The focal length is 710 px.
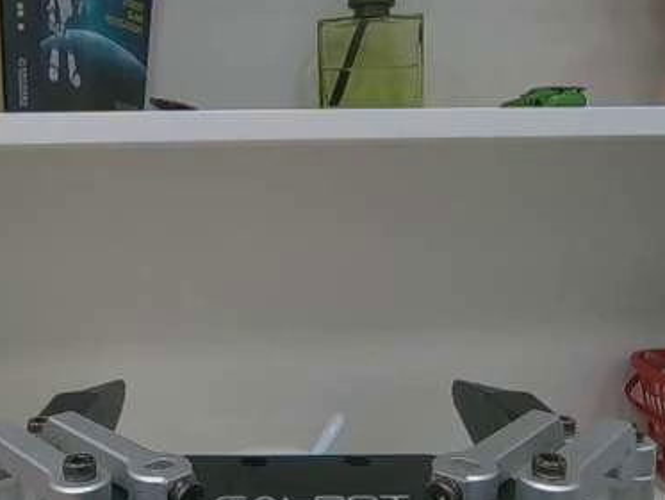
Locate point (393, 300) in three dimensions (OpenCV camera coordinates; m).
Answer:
(0.058, 0.050, 0.700)

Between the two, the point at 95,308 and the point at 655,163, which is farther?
the point at 655,163

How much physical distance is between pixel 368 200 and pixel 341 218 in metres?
0.03

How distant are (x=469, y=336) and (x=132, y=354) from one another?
0.33 m

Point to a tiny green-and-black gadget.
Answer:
(546,95)

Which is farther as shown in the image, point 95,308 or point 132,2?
point 95,308

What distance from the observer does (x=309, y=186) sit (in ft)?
2.19

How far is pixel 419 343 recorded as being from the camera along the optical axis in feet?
2.33

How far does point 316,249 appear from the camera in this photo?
677 mm

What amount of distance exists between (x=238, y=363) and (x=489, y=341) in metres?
0.25

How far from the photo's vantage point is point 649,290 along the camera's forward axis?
75.5 cm

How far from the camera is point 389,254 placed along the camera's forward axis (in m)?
0.69

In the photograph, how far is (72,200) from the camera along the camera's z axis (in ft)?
2.05

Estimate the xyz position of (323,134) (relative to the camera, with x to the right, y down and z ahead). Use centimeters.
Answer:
(-0.6, -6.8, 41.9)

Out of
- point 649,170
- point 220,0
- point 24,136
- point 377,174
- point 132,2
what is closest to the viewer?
point 24,136

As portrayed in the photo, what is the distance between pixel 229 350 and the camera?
0.67 meters

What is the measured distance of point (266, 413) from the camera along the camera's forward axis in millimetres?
689

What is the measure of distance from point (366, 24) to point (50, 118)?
306 millimetres
